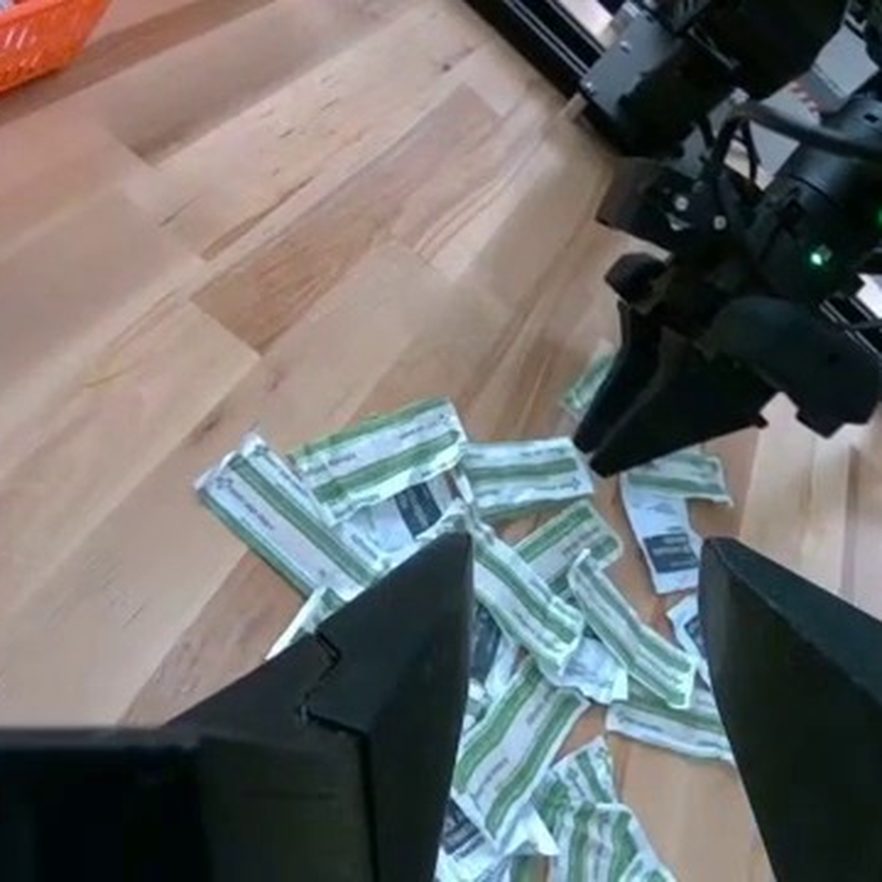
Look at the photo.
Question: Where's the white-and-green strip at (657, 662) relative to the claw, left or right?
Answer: right

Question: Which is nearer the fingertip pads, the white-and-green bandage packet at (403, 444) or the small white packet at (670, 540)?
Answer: the white-and-green bandage packet

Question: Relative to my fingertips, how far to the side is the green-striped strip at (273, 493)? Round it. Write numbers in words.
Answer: left by eleven centimetres

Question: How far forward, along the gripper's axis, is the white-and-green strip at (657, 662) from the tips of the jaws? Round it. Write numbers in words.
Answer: twenty-three centimetres

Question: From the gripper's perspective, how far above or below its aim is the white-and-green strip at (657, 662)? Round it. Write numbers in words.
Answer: down by seventeen centimetres

